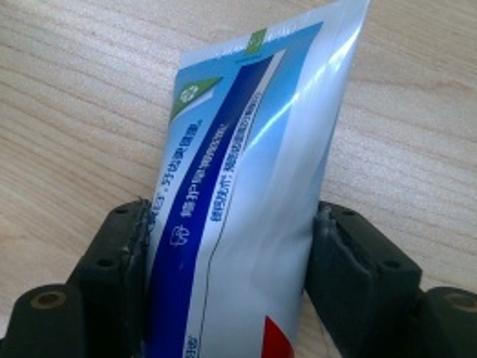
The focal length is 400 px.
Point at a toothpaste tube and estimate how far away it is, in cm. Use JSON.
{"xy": [260, 84], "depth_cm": 9.8}
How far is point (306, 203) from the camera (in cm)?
8.3
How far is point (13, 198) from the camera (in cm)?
12.2
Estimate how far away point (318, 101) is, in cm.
8.6
